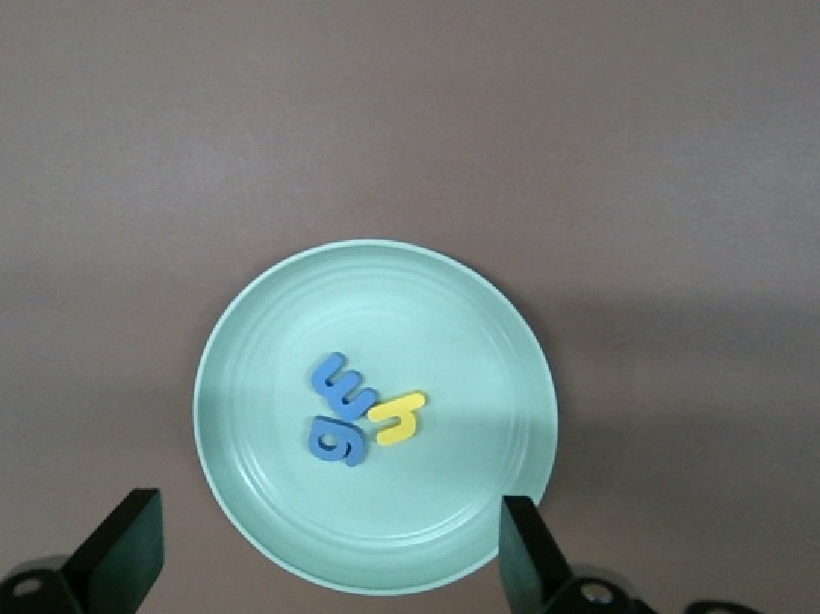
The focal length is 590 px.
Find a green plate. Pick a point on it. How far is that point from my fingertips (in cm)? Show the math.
Where the fingertips would meet: at (332, 524), depth ≈ 16.4 cm
Green plate: at (403, 522), depth ≈ 34.2 cm
Forward = object depth - fingertip depth = 34.2 - 16.4 = 17.8 cm
Right of the fingertips ≈ 3.0 cm
Down from the fingertips ≈ 6.6 cm
Straight-line distance = √(forward² + right² + down²) = √(17.8² + 3.0² + 6.6²) = 19.2 cm
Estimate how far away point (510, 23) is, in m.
0.314
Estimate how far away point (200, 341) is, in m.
0.353
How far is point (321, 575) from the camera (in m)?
0.336
